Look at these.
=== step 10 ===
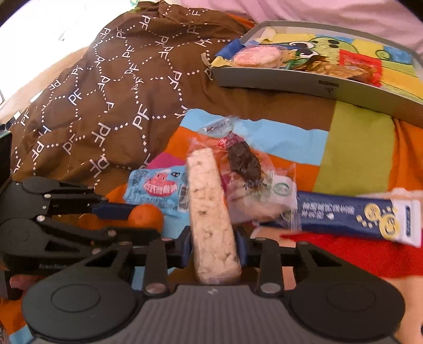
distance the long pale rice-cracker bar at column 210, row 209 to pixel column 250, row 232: 6.7 cm.
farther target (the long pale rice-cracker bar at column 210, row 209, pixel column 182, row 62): Pixel column 182, row 62.
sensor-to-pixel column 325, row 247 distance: 14.3 cm.
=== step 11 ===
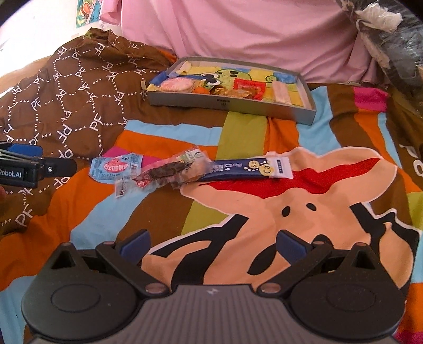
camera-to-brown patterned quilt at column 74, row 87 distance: 34.5 cm.
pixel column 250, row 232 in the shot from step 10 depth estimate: 17.8 cm.
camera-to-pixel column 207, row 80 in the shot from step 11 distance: 46.0 cm.
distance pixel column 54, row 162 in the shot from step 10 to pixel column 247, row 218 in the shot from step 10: 30.9 cm.
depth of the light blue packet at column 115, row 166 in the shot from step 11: 29.0 cm.
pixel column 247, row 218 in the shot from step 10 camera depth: 16.7 cm.
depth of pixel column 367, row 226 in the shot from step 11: 16.2 cm.
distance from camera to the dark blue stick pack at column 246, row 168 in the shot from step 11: 29.9 cm.
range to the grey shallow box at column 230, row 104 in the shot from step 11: 35.4 cm.
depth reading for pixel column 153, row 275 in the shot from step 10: 6.2 cm.
